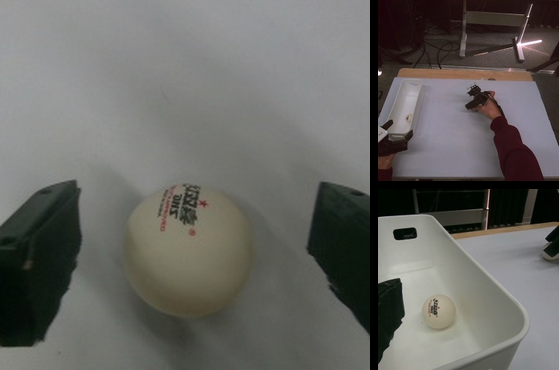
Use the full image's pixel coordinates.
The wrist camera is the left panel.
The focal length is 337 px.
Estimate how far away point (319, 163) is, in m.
0.134
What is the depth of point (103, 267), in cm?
12.5
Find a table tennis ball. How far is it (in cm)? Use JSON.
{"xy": [188, 250], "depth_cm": 8.8}
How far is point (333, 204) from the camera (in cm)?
8.3
